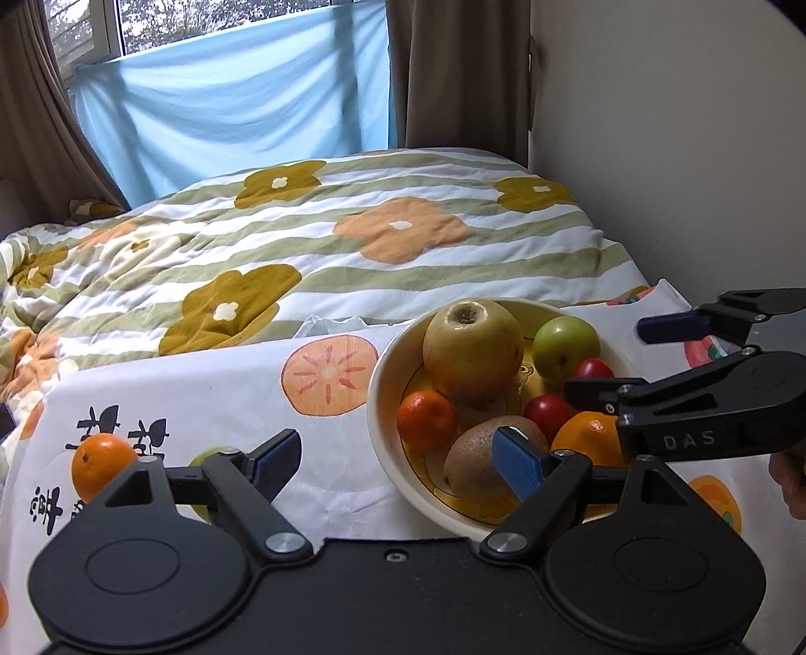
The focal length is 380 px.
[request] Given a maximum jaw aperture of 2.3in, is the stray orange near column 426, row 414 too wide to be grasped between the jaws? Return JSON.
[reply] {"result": false}
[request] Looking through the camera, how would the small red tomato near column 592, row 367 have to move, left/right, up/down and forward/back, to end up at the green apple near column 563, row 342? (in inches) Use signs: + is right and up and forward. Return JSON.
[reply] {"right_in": -0.3, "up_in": 0.6, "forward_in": 1.1}
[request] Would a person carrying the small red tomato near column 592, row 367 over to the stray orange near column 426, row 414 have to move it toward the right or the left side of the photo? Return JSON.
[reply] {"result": "left"}
